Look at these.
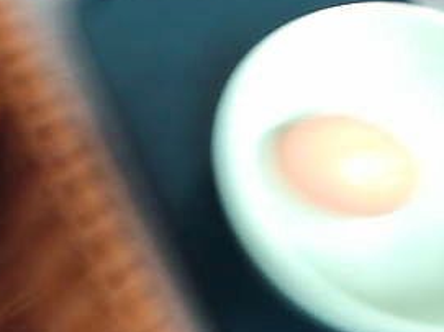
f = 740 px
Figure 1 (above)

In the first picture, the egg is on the right.
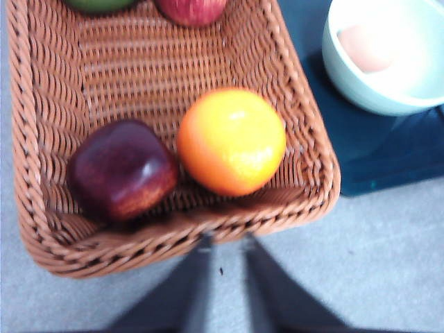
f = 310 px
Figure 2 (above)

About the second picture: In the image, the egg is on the right.
